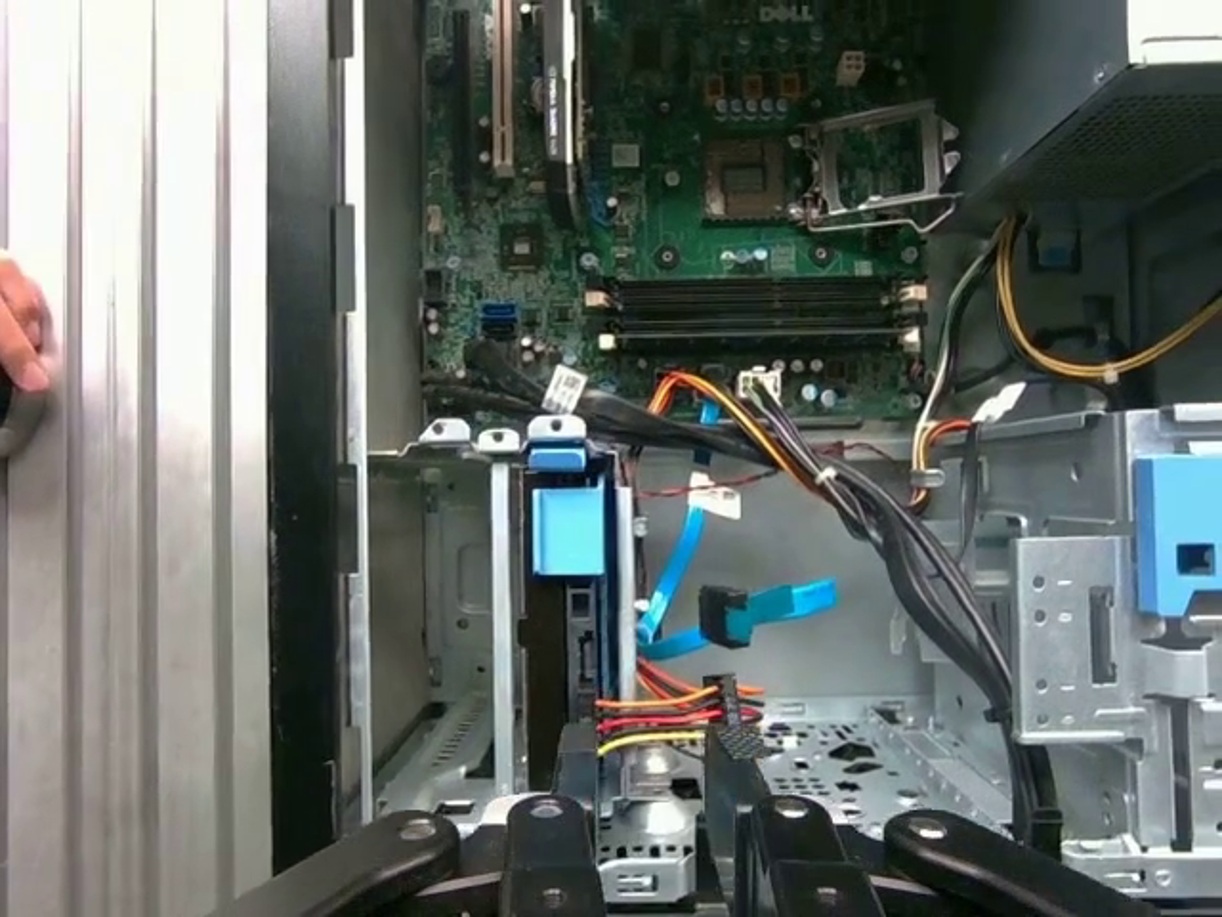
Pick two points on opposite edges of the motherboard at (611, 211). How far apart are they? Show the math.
Actual span ≈ 24.5 cm
Edges: (426, 211), (946, 211)
Apparent span = 946 - 426 = 520 px
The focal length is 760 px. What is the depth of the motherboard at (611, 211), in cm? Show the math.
Distance from the camera = focal length · actual span / apparent span = 760 · 24.5 / 520 = 35.8 cm
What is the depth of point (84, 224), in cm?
39.8
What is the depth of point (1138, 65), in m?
0.229
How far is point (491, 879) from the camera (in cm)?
10.2
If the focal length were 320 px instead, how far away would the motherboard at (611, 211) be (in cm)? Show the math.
Distance from the camera = focal length · actual span / apparent span = 320 · 24.5 / 520 = 15.1 cm
